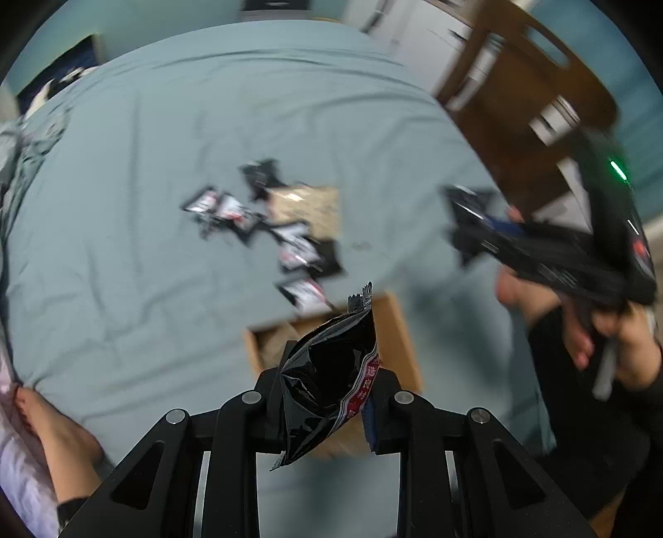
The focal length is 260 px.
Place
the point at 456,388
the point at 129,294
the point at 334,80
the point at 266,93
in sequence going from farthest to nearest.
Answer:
the point at 334,80, the point at 266,93, the point at 456,388, the point at 129,294

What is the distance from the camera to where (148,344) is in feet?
0.849

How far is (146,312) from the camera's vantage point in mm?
268

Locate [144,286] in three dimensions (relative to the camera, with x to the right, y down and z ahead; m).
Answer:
(-0.243, 0.008, 0.274)

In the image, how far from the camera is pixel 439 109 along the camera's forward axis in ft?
1.787

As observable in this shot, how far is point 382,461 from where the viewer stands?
29.1 cm

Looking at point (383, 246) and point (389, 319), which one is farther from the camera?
point (383, 246)

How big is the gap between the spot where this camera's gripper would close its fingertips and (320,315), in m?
0.169

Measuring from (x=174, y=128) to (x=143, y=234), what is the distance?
21.6 centimetres

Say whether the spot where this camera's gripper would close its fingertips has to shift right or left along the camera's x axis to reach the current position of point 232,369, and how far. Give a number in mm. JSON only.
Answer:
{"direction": "left", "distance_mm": 117}

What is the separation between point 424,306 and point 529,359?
1.061ft

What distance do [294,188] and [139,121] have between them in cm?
37.7

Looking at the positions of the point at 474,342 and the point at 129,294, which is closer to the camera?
the point at 129,294

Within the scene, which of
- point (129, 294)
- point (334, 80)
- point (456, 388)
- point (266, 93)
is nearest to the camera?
point (129, 294)

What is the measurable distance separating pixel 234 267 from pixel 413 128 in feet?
1.585

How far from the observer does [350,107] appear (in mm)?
448

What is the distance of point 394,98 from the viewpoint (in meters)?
0.498

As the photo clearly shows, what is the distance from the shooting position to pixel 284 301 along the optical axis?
0.321m

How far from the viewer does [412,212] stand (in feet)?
1.348

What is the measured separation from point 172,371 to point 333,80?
2.135ft

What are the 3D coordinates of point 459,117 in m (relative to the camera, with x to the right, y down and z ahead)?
(0.403, -0.503, 0.592)

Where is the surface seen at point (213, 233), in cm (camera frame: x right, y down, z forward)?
(-15.6, -6.3, 31.8)

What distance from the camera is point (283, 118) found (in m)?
0.397

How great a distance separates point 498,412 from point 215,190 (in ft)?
2.044

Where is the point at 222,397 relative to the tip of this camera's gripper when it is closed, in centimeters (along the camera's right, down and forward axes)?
(-13.0, 10.9, 13.9)

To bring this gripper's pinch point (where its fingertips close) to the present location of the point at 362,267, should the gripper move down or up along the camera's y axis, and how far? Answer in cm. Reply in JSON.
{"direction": "up", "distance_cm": 5.2}

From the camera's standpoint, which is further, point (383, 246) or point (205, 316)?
point (383, 246)
